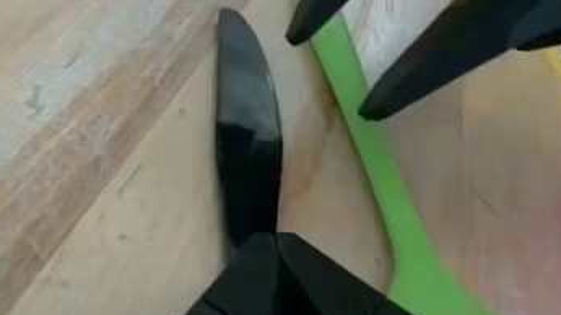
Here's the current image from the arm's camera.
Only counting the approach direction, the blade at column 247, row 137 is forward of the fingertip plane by 3 cm.
